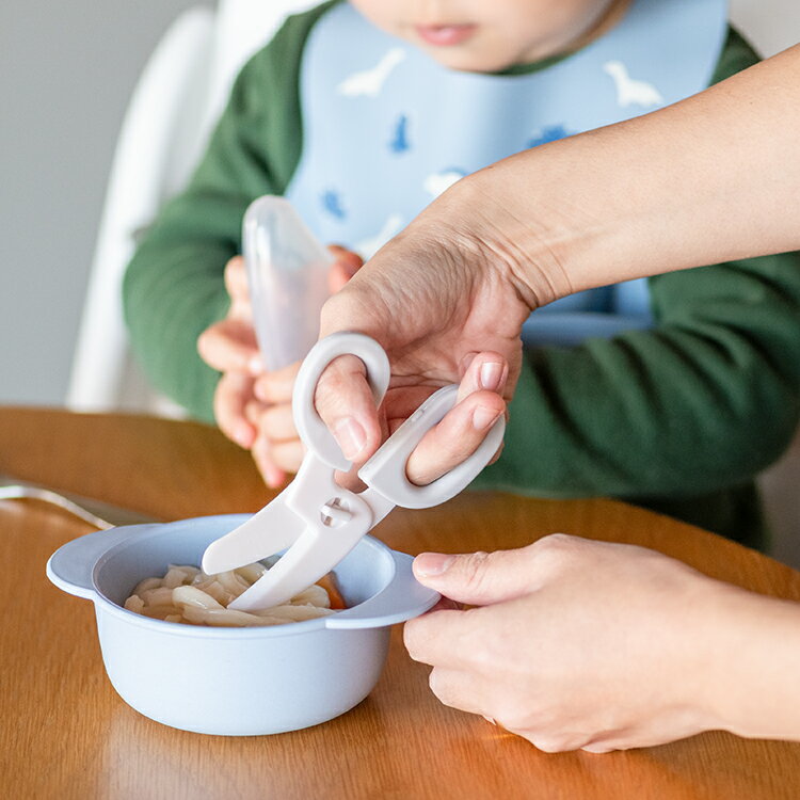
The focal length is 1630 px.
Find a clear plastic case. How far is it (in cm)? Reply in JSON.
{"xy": [283, 281], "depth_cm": 76.5}
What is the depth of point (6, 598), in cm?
66.2
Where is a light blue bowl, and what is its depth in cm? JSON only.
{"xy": [236, 656], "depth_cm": 54.2}
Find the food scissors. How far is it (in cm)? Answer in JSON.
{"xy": [330, 504], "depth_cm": 58.1}
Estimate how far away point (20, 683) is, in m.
0.599
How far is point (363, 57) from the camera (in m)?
1.043
